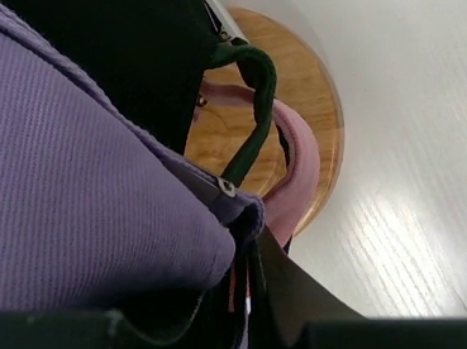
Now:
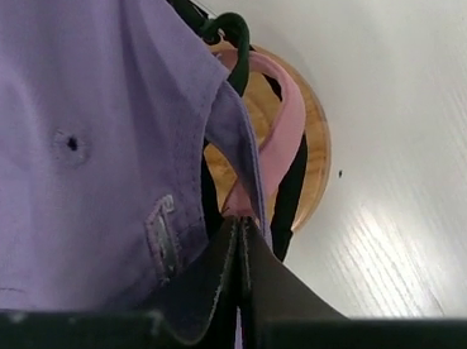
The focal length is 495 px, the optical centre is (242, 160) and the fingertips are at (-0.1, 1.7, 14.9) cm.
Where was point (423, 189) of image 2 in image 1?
[449, 174]
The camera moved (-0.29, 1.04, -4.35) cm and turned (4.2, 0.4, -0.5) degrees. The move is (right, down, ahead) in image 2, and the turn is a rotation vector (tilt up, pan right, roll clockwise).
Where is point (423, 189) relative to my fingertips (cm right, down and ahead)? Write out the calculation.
In image 1: (449, 174)
Lens distortion: small
With the camera's turn undone = (449, 174) rotated by (-4.2, -0.4, 0.5) degrees = (446, 212)
Shift in x = 446 − 423 = 23 px
Pixels from centre = 446 − 242 = 204 px
Depth = (focal length × move right − pixels from centre × move ahead) / shift = (495 × (-0.29) − 204 × (-4.35)) / 23 = (-143.55 − (-887.4)) / 23 = 743.85 / 23 = 32.3 cm
Right of the camera = (x − centre x) × depth / focal length = (423 − 242) × 32.3 / 495 = 11.8 cm
Down from the camera = (y − centre y) × depth / focal length = (189 − 160) × 32.3 / 495 = 1.9 cm
Offset = (right, down, depth) − fingertips = (11.8, 1.9, 32.3) − (-0.1, 1.7, 14.9) = (11.9, 0.2, 17.4) cm
Would closing now pinch that exact spot? no
